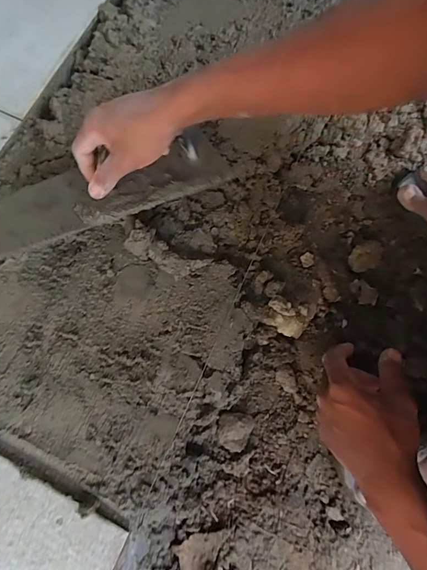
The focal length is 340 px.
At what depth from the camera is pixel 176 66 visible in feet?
1.69

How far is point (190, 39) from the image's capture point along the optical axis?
21.03 inches

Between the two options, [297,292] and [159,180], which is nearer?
[159,180]

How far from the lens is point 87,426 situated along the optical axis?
16.30 inches

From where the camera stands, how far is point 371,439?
357mm

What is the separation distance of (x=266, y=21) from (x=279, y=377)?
22.26 inches

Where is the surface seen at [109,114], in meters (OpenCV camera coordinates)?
(-0.103, -0.167, 0.313)

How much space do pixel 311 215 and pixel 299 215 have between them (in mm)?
21

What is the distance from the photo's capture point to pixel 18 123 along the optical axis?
1.572ft

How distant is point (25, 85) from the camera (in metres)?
0.49

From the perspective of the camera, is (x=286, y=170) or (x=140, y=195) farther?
(x=286, y=170)

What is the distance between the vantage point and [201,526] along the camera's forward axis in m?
0.47

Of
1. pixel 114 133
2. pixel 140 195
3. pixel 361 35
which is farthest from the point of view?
pixel 140 195

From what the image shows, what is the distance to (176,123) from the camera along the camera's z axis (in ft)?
1.05

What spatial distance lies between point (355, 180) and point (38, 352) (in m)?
0.54

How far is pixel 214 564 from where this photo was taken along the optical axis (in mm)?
457

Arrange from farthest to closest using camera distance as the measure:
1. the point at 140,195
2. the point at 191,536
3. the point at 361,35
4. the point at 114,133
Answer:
1. the point at 191,536
2. the point at 140,195
3. the point at 114,133
4. the point at 361,35

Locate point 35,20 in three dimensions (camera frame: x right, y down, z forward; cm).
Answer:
(-30.3, -45.2, 51.7)

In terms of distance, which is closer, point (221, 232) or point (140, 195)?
point (140, 195)

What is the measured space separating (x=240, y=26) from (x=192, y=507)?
2.345 feet

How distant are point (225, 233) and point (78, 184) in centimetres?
21.2

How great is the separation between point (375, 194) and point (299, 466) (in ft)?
1.39

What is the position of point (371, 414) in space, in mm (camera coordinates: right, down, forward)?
(150, 123, 372)
